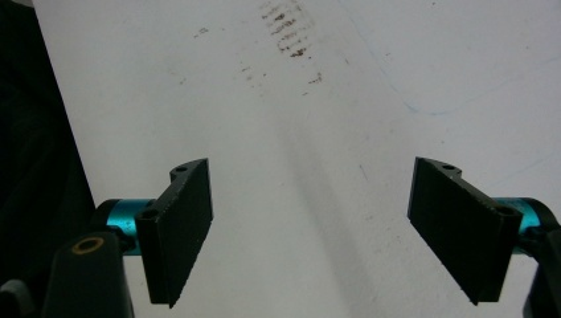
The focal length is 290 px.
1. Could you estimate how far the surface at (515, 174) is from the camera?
Approximately 24.1 cm.
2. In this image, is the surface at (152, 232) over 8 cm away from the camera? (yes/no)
no
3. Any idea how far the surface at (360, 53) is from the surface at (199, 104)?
I'd say 16.4 cm.
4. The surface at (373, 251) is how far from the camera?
Depth: 23.9 cm.
